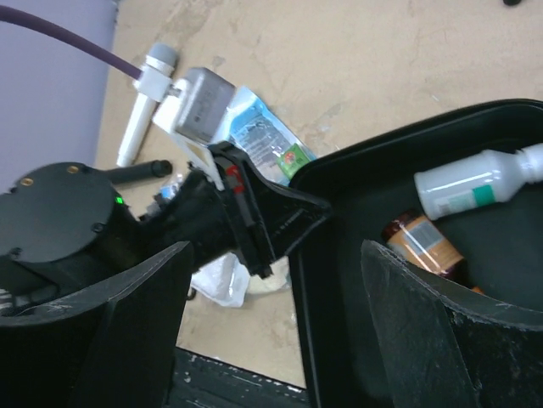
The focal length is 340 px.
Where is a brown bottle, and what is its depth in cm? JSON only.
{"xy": [411, 235], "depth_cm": 29.2}
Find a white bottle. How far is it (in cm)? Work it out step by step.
Position in the image: (484, 178)
Edges: (476, 155), (489, 203)
Apparent span = sqrt((489 - 476)**2 + (203 - 155)**2) = 50 px
True span ~ 4.2 cm
Depth = focal length * true span / apparent span = 340 * 4.2 / 50 = 28.6 cm
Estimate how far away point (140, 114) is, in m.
0.598
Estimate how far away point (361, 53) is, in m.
0.399
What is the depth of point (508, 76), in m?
0.310
